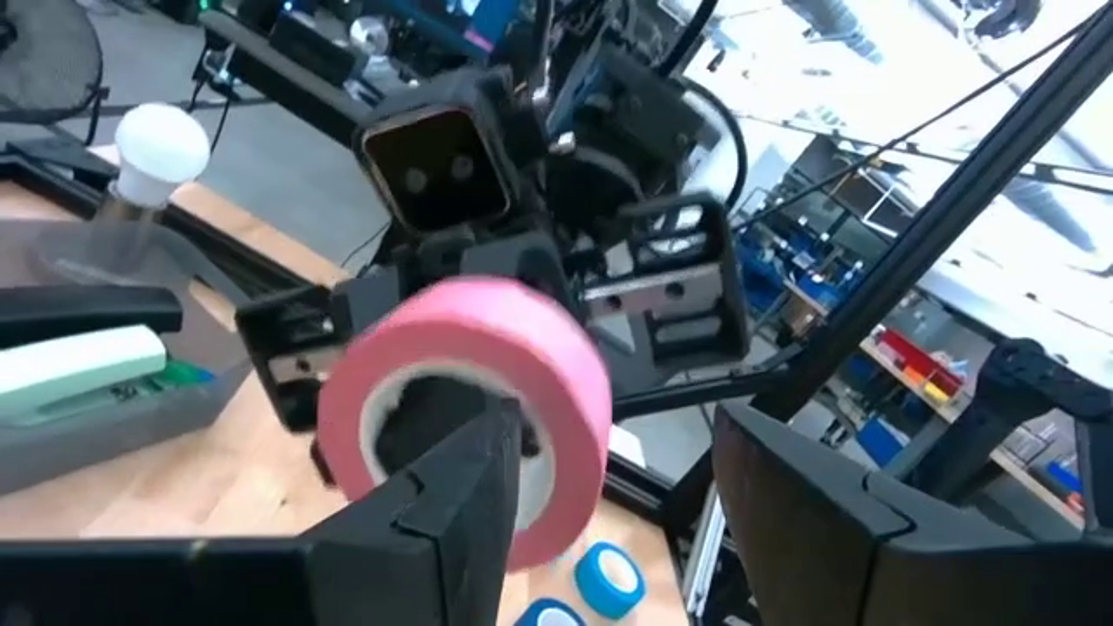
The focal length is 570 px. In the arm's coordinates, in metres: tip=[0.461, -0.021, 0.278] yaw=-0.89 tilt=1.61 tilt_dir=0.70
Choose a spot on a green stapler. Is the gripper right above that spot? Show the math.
Green stapler: at (79, 376)
Spot straight below the gripper: (588, 449)
Gap right in the image ~ -0.193 m
Gap up in the image ~ 0.186 m
Image right, in the arm's axes = (cos(yaw), sin(yaw)) = (cos(-0.89), sin(-0.89)) = (0.629, -0.777)
Image up, in the arm's axes = (-sin(yaw), cos(yaw)) = (0.777, 0.629)
Move = gap right * image right + gap up * image up = -0.193 * (0.629, -0.777) + 0.186 * (0.777, 0.629) = (0.023, 0.267) m
New position = tip + move = (0.461, -0.021) + (0.023, 0.267) = (0.484, 0.246) m
Length of the move = sqrt(0.023**2 + 0.267**2) = 0.268 m
Lined up (within 0.02 m)? 0.268 >= 0.02, so no
